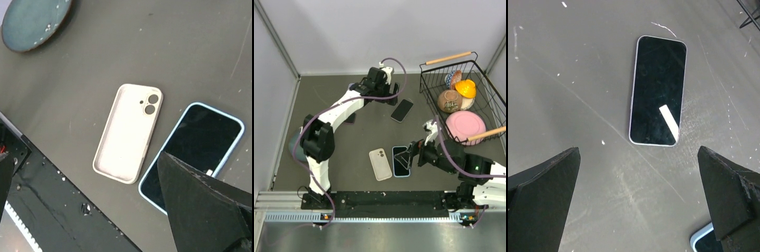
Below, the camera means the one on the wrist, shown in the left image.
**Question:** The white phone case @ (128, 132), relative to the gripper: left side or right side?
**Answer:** Right, judging by the image.

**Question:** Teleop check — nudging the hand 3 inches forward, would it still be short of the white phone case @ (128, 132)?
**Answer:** yes

